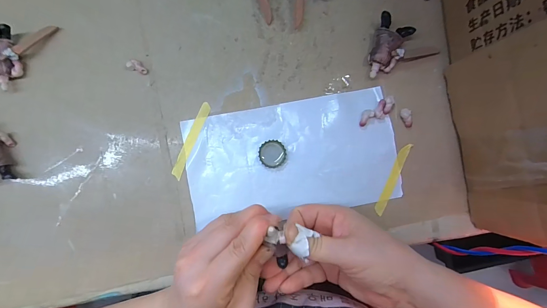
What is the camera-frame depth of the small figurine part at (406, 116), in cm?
29.5
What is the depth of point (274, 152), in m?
0.28
